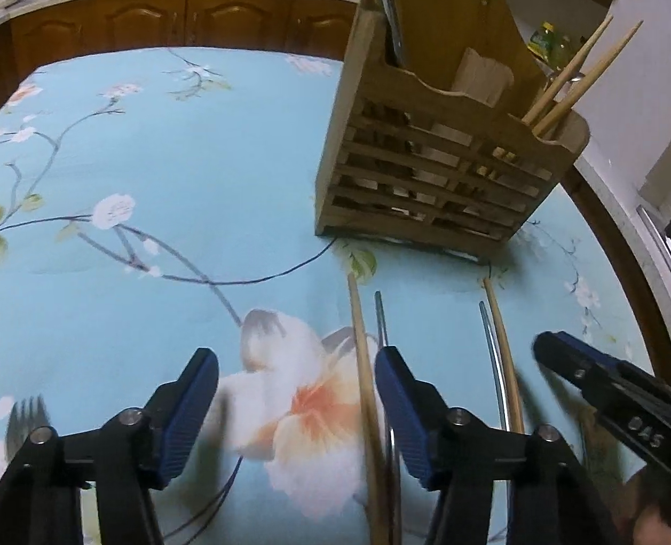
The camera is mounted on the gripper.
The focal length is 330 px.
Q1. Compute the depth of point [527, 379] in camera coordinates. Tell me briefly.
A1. In camera coordinates, point [527, 379] has a depth of 19.3 cm.

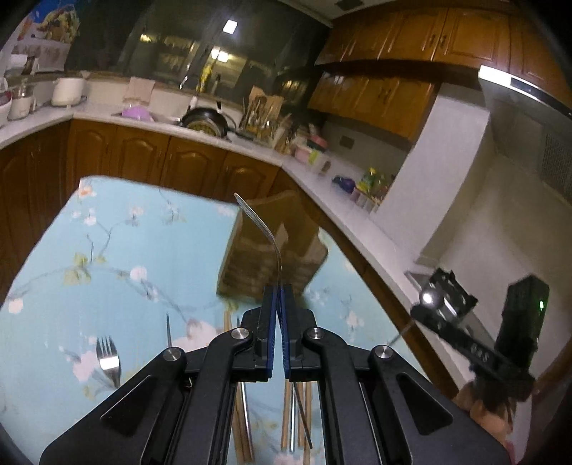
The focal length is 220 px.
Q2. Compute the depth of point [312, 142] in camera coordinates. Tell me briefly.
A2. In camera coordinates, point [312, 142] has a depth of 167.1 cm.

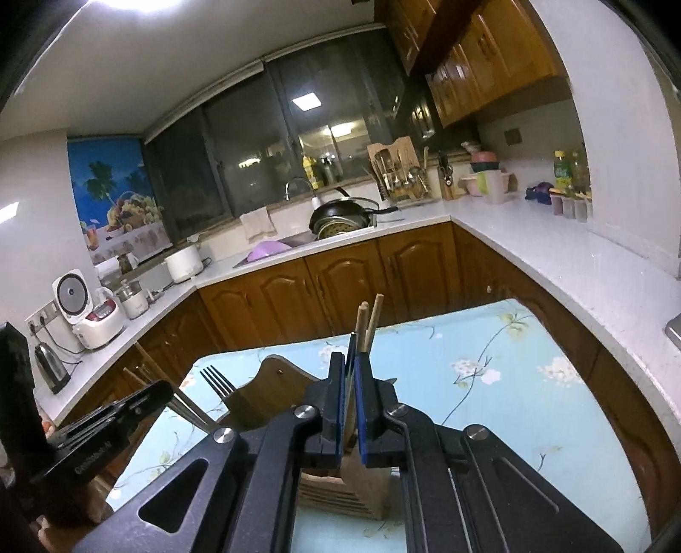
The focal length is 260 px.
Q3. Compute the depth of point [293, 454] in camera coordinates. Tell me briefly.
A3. In camera coordinates, point [293, 454] has a depth of 6.0 cm.

